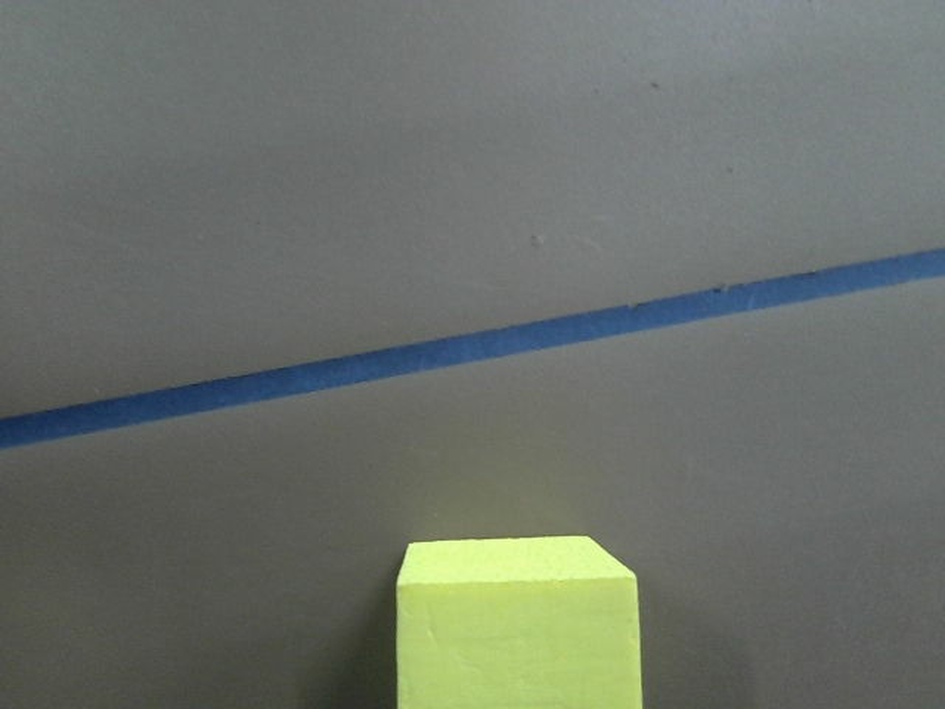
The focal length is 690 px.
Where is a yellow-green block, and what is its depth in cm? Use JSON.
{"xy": [510, 624], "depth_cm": 16.7}
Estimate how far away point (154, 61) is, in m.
0.233
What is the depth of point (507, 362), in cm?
23.2
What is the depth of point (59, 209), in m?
0.227
